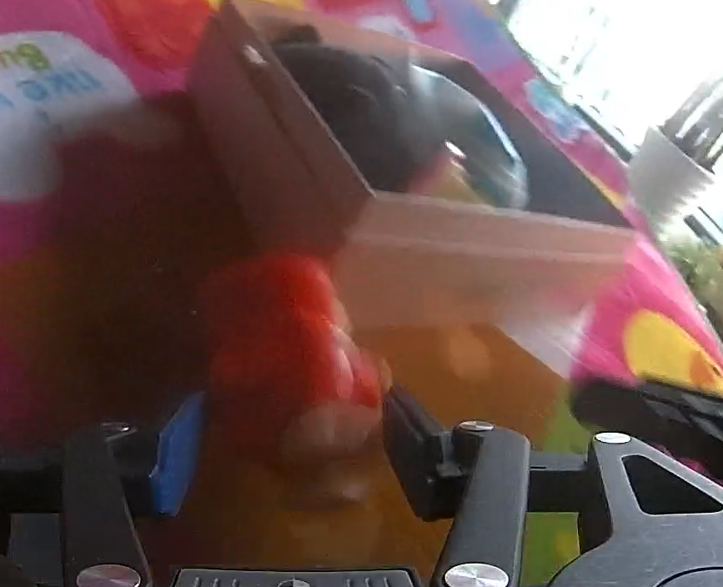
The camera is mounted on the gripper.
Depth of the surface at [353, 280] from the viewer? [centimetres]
It's roughly 23.6 centimetres from the lens.

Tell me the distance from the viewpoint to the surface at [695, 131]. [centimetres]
178.7 centimetres, roughly.

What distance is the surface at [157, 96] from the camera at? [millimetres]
Roughly 337 millimetres.

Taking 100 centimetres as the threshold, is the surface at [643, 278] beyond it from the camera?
No

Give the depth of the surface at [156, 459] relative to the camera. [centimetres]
The surface at [156, 459] sits about 9.6 centimetres away.

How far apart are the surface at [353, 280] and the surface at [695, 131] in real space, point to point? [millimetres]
roughly 1971 millimetres

